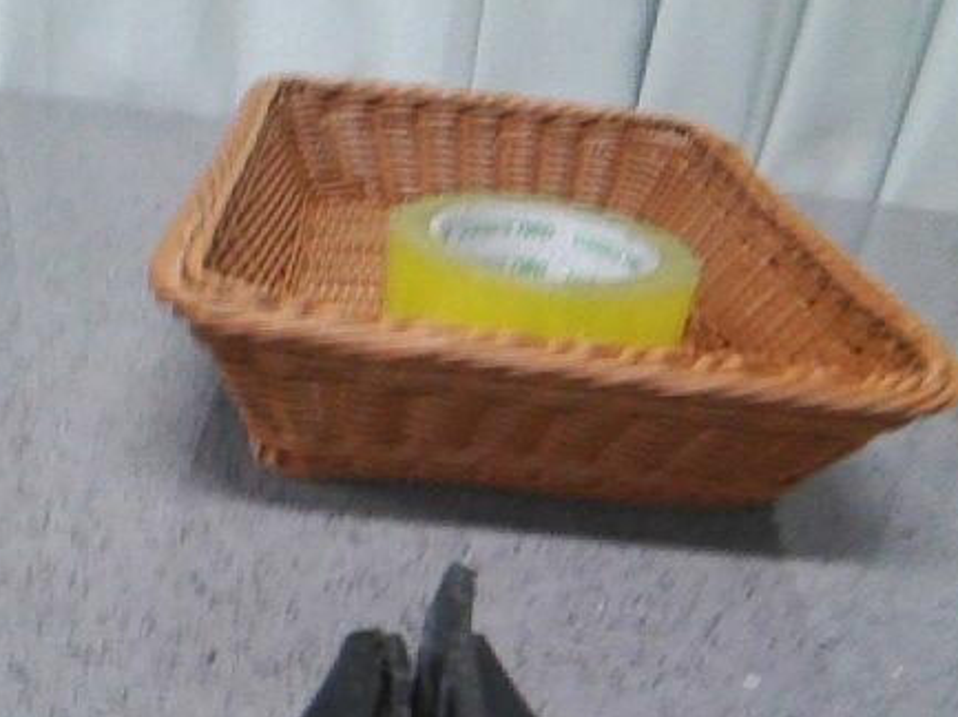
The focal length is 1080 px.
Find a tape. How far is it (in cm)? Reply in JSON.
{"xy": [492, 242], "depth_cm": 41.7}
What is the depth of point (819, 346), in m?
0.385
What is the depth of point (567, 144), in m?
0.579
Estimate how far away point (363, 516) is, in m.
0.327
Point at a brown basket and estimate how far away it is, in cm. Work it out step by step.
Position in the image: (529, 425)
Opposite edges: (153, 265), (923, 325)
Span in the image = √((923 − 153)² + (325 − 265)²) = 772 px
Real span ≈ 24.3 cm
Depth = focal length × real span ÷ span in the image = 1080 × 24.3 ÷ 772 = 34.0 cm
